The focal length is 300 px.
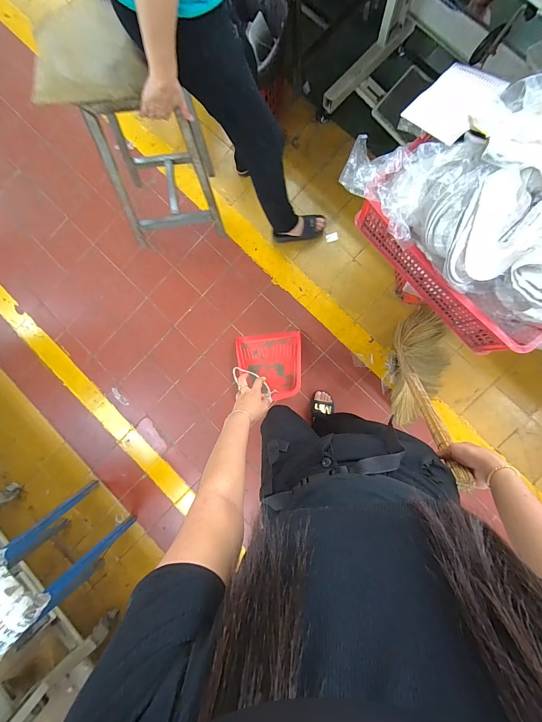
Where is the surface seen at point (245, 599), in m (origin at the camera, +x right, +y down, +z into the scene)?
(-0.018, 0.171, 0.212)

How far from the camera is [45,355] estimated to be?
143.3 cm

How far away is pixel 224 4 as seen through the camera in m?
0.609

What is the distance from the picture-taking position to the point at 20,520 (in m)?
1.448

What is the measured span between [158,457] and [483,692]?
1462 millimetres

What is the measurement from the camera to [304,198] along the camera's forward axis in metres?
1.378

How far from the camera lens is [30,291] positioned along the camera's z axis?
1488mm

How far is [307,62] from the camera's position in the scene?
1.261m

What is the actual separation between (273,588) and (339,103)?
1.673 m

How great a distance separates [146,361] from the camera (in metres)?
1.423

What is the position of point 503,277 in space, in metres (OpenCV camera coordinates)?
(0.563, -0.201, 0.715)

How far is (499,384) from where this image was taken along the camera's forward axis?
1.239 m

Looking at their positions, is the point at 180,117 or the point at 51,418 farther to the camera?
the point at 51,418

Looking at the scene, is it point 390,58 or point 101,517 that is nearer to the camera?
point 390,58

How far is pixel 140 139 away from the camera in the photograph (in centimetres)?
138.5

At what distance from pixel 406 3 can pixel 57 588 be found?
2487mm

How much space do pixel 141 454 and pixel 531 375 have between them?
175.5 centimetres

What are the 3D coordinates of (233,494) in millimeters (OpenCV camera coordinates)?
(-49, 173, 383)

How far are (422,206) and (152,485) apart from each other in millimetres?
1515

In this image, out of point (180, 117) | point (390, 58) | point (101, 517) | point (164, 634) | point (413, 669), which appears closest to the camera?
point (413, 669)

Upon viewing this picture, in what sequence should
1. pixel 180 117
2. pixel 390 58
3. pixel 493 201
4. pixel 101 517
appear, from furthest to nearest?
pixel 101 517 > pixel 390 58 > pixel 180 117 > pixel 493 201

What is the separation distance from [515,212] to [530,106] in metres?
0.191
